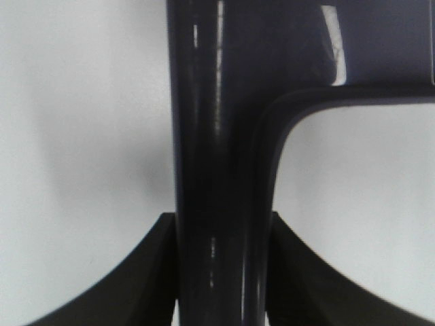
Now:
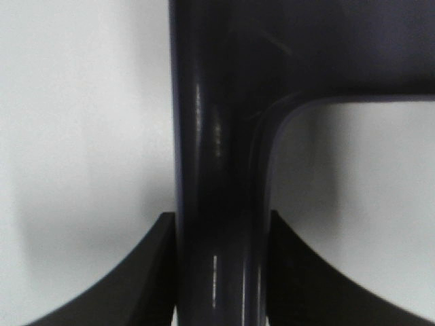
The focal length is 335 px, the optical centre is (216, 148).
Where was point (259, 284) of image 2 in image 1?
moved
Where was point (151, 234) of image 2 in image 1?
on the gripper
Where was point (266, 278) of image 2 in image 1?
on the gripper
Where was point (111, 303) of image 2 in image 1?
on the gripper
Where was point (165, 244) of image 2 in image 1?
on the gripper
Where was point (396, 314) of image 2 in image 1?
on the gripper
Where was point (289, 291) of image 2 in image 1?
on the gripper
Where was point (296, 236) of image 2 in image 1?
on the gripper
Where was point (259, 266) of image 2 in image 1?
on the gripper
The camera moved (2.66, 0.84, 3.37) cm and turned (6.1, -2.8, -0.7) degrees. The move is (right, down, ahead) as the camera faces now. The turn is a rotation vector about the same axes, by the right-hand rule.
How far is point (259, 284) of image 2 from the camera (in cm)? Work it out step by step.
Match in image 1: it moved, so can't triangulate
Estimated depth ~ 11.2 cm
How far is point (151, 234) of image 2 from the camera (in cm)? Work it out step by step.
Match in image 1: it moves with the camera, so can't triangulate
Estimated depth ~ 9.9 cm
